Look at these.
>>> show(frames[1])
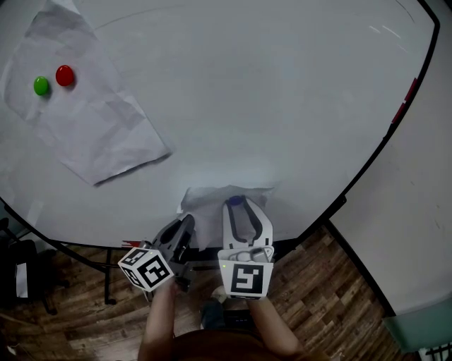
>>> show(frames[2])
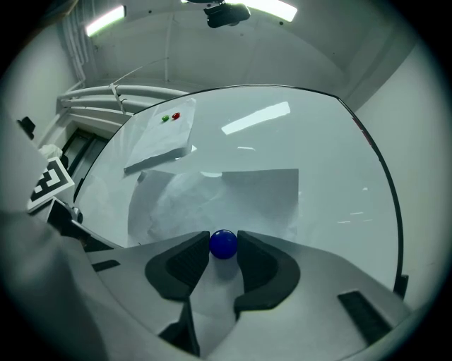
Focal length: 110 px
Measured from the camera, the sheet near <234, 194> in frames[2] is 0.127 m away.
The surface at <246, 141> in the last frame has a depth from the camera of 0.184 m.
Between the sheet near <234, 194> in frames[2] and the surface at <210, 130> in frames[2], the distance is 0.162 m.
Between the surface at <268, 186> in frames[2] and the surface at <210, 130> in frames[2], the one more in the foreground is the surface at <268, 186> in frames[2].
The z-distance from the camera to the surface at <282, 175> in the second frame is 0.136 m.
